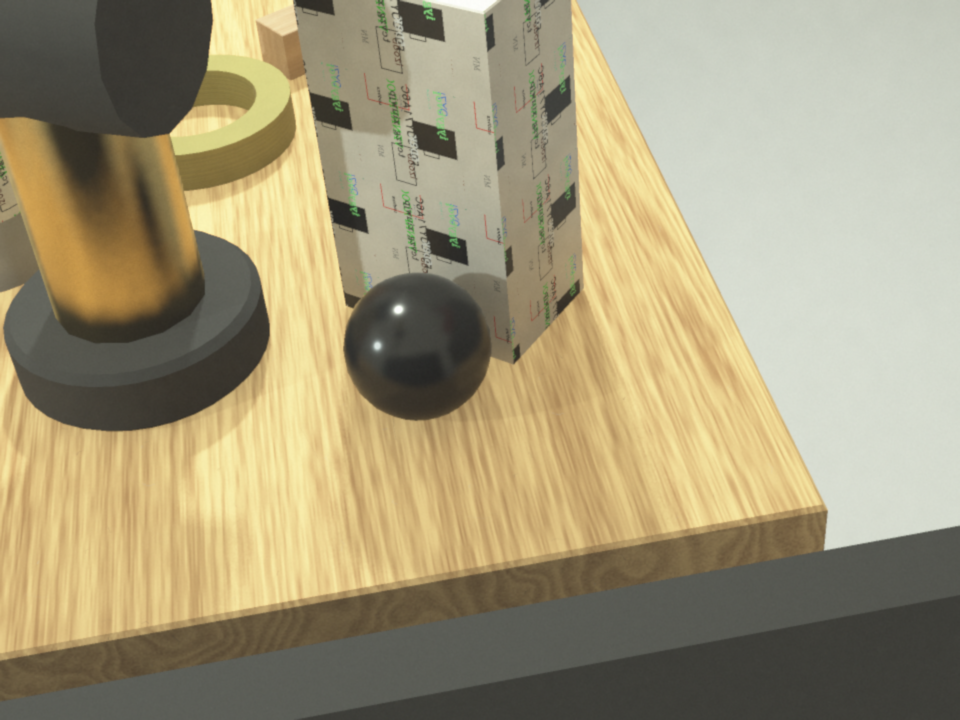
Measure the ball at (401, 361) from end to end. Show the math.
Actual size ≈ 6.5 cm
Endpoints: (365, 398), (469, 294)
Apparent size = √((469 − 365)² + (398 − 294)²) = 147 px
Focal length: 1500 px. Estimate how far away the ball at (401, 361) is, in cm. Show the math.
Depth = focal length × actual size / apparent size = 1500 × 6.5 / 147 = 66.3 cm
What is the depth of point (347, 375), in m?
0.715
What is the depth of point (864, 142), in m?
2.295
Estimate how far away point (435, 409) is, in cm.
65.8
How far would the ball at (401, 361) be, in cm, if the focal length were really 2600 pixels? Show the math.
Depth = focal length × actual size / apparent size = 2600 × 6.5 / 147 = 115.0 cm
